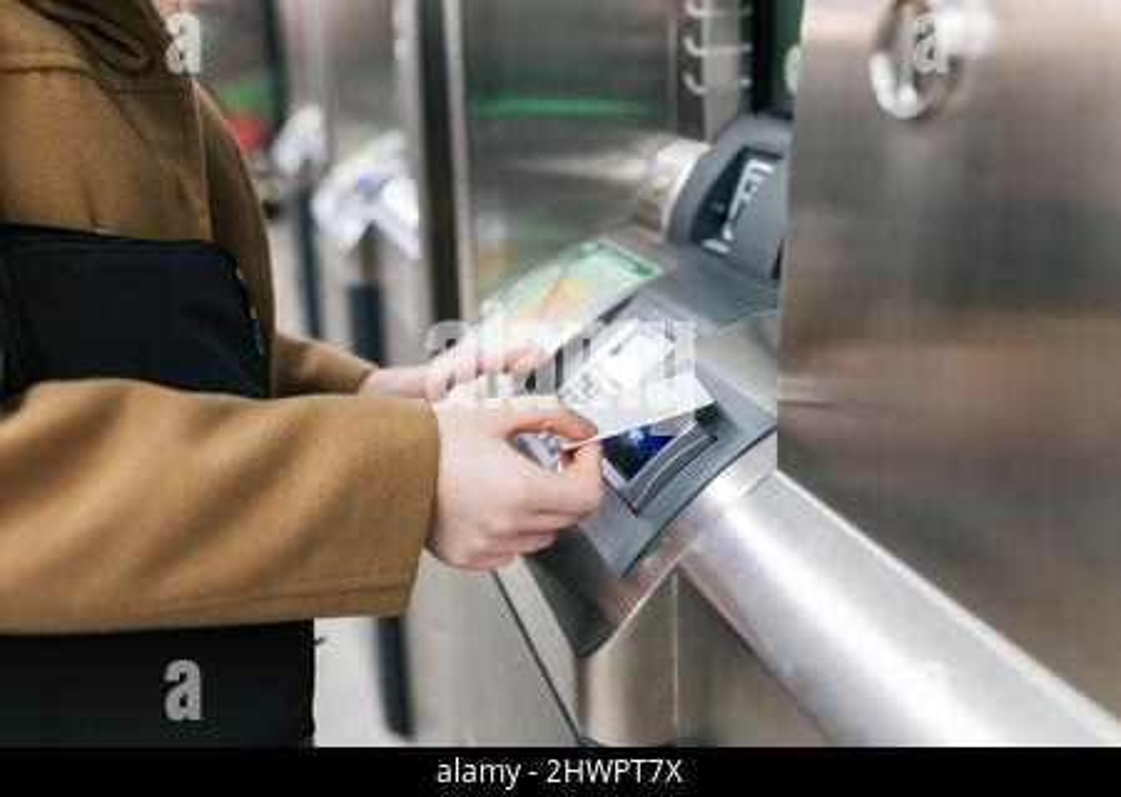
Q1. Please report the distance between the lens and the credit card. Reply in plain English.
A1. The credit card has a depth from the camera of 91.1 cm.

